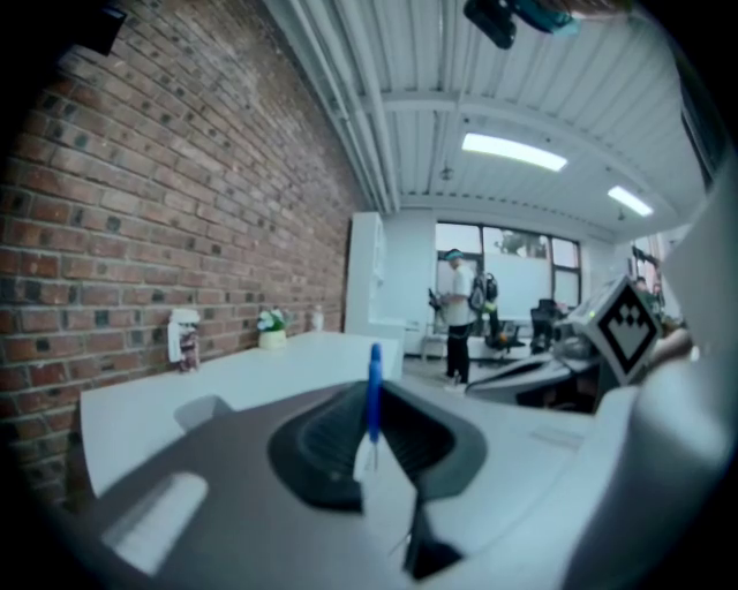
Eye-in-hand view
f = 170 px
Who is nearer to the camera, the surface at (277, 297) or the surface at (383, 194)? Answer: The surface at (277, 297).
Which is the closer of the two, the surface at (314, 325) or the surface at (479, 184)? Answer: The surface at (314, 325).
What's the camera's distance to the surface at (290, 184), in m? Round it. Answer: 0.8 meters.
